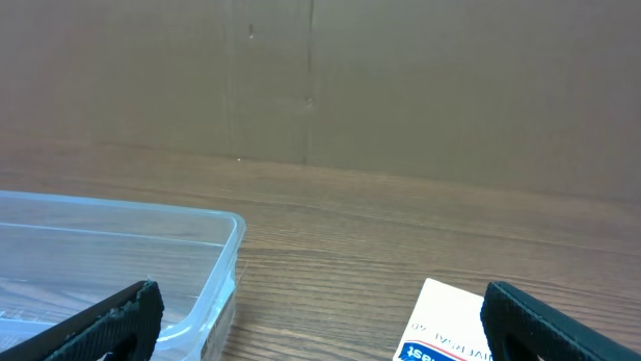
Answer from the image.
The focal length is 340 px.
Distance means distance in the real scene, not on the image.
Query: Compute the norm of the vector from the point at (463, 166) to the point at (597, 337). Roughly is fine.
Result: 57cm
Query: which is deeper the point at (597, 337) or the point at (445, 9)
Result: The point at (445, 9)
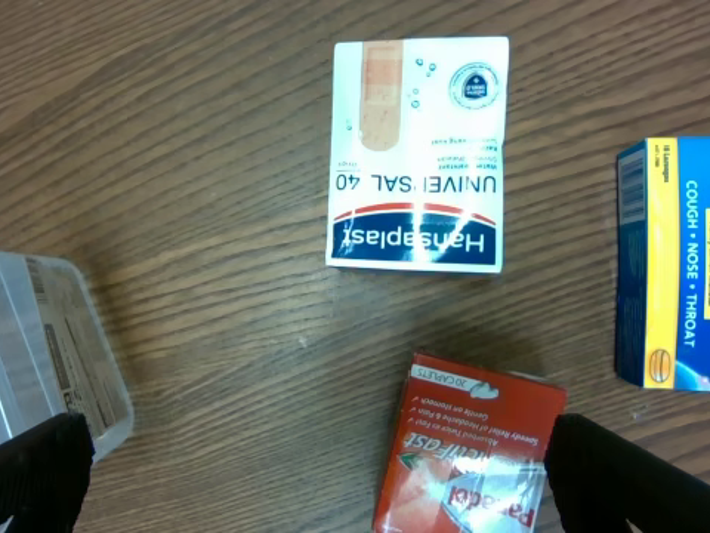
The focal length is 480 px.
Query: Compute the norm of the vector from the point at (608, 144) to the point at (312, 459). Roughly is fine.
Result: 22cm
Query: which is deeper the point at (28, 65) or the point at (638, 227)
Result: The point at (28, 65)
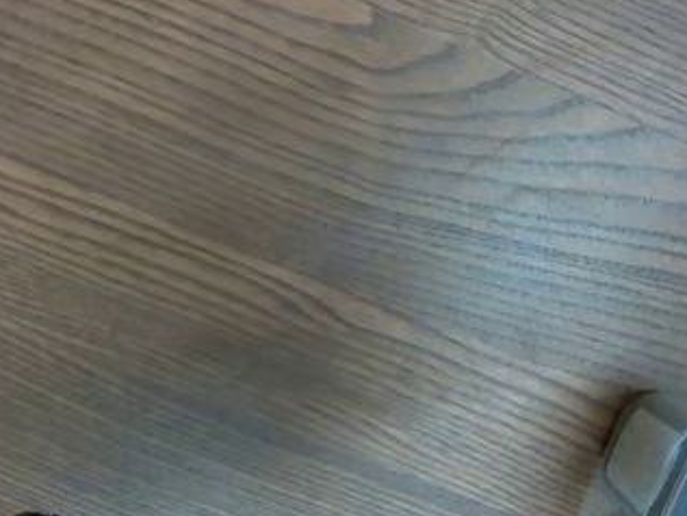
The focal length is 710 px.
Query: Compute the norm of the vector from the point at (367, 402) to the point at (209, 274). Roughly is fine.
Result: 9cm
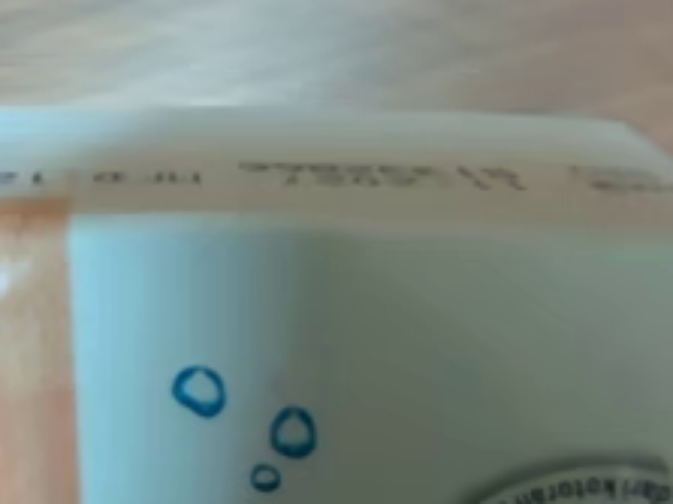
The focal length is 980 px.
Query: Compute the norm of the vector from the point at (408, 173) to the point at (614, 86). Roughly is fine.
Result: 22cm
